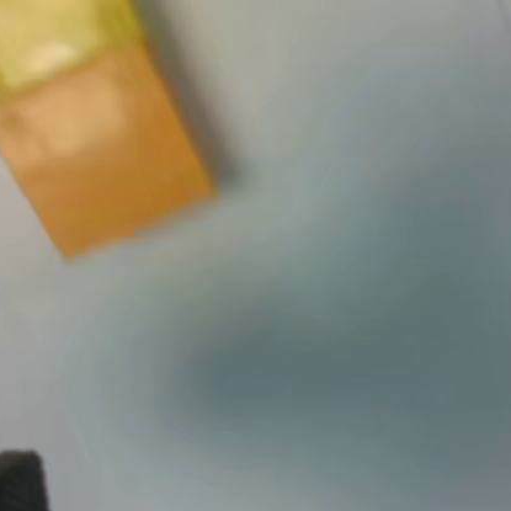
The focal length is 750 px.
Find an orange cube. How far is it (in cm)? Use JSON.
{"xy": [96, 147], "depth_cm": 17.7}
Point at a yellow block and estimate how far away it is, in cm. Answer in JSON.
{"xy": [9, 46], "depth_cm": 16.8}
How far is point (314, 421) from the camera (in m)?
0.23
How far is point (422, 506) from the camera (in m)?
0.24
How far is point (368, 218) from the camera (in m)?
0.22
